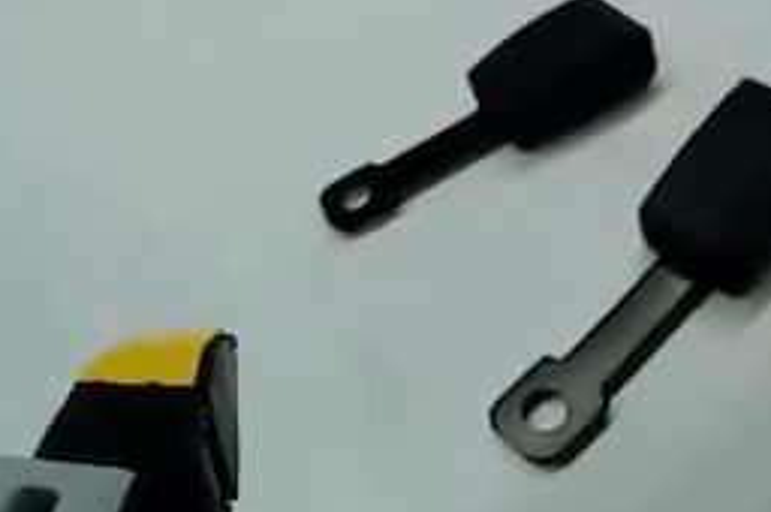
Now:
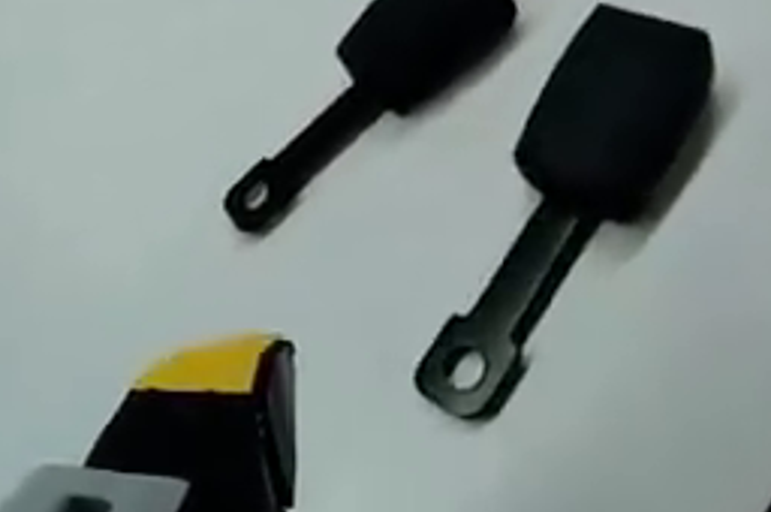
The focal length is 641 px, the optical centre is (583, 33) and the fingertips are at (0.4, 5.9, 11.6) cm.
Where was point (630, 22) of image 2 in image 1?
out of view
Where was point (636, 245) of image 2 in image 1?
[744, 320]
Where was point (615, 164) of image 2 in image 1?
[735, 236]
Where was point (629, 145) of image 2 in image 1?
[752, 220]
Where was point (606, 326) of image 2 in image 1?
[701, 395]
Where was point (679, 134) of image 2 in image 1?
out of view
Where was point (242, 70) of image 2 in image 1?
[361, 75]
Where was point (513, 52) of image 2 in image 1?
[648, 108]
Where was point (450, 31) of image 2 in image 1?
[587, 77]
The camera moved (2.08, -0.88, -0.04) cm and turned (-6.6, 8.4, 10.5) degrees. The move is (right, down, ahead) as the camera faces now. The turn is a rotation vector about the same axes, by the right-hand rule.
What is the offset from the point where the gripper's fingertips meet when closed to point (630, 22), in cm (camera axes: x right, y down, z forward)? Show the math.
In image 1: out of view, so can't triangulate
Depth ≈ 24.1 cm
Right of the camera = (x − centre x) × depth / focal length = (630 − 583) × 24.1 / 641 = 1.8 cm
Down from the camera = (y − centre y) × depth / focal length = (22 − 33) × 24.1 / 641 = -0.4 cm
From the fingertips = (right, down, depth) − fingertips = (1.8, -0.4, 24.1) − (0.4, 5.9, 11.6) = (1.4, -6.3, 12.5) cm
Between the fingers? no
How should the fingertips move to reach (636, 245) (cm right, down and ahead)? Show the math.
In image 1: (744, 320)
Lens distortion: too large to triangulate
Depth ≈ 21.2 cm
Right of the camera ≈ 1.9 cm
Down from the camera ≈ 7.3 cm
From the fingertips = (right, down, depth) − fingertips = (1.9, 7.3, 21.2) − (0.4, 5.9, 11.6) = (1.5, 1.4, 9.6) cm
Between the fingers? no
